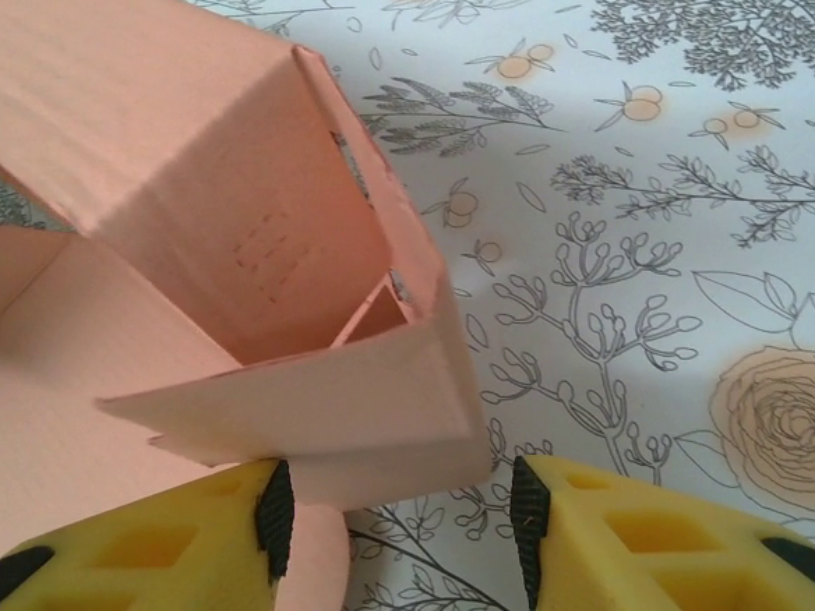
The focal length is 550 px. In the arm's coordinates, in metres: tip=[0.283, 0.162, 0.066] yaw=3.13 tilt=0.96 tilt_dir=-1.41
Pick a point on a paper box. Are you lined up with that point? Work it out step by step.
Paper box: at (219, 300)
Going straight down, the gripper lands at: (454, 511)
Gap right in the image ~ -0.020 m
Gap up in the image ~ 0.024 m
Image right, in the arm's axes = (cos(yaw), sin(yaw)) = (cos(3.13), sin(3.13)) = (-1.000, 0.012)
Image up, in the arm's axes = (-sin(yaw), cos(yaw)) = (-0.012, -1.000)
Move = gap right * image right + gap up * image up = -0.020 * (-1.000, 0.012) + 0.024 * (-0.012, -1.000) = (0.020, -0.024) m
Goal = tip + move = (0.283, 0.162) + (0.020, -0.024) = (0.303, 0.138) m
Distance to move = sqrt(0.020**2 + (-0.024)**2) = 0.031 m
Lined up (within 0.02 m)? 0.031 >= 0.02, so no
